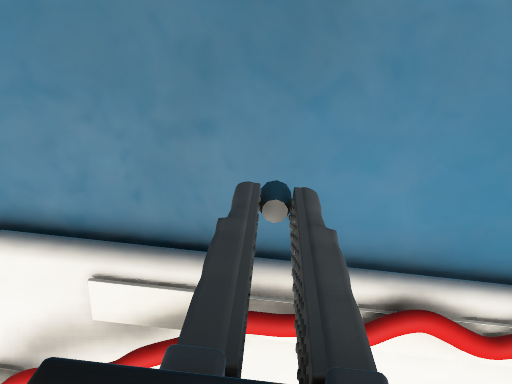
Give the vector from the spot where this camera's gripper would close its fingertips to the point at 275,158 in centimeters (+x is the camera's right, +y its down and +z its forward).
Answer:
(0.5, -2.9, 9.1)

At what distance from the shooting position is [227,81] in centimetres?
23.9

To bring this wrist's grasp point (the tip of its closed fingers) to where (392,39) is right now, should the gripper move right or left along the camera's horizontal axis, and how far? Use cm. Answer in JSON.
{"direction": "right", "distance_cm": 7.7}

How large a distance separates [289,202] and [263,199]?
0.012 m

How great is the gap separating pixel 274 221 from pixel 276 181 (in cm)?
2.1

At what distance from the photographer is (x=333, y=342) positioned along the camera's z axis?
0.080m

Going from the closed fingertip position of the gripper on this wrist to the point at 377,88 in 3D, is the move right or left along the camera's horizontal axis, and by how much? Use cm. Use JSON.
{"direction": "right", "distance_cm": 7.2}

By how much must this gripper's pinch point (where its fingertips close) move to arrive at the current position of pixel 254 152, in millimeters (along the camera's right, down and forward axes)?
(-10, -33, 90)

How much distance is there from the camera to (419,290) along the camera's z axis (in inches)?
10.56

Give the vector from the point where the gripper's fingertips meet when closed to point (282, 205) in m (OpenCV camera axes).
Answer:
(0.003, 0.002, -0.009)

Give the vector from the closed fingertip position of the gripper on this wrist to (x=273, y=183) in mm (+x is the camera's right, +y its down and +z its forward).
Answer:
(-1, -8, 3)

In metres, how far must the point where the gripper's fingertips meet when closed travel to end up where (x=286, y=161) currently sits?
0.096

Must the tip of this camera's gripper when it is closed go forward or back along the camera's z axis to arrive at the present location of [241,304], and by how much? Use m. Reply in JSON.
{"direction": "back", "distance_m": 0.078}

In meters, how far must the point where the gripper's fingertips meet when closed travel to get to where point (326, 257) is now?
0.060

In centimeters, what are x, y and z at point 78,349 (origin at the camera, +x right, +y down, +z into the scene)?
(-15.5, 13.8, 31.0)

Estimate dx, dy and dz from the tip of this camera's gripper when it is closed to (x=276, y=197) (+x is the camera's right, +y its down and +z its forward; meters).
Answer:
(0.000, -0.002, -0.009)

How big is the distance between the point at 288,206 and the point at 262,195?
13 millimetres

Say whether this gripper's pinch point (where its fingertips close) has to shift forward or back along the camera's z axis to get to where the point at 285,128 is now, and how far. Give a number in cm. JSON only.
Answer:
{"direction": "forward", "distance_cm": 8.2}

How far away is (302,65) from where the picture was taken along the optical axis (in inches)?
9.13

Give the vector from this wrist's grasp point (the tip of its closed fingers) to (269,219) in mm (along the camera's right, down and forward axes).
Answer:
(-3, 8, -6)
